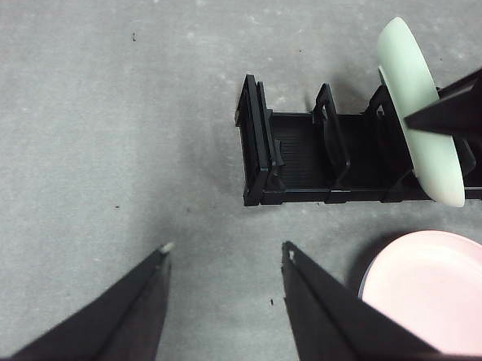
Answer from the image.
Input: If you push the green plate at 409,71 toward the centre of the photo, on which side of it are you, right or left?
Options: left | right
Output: right
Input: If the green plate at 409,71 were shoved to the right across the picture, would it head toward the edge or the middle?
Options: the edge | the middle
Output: the edge
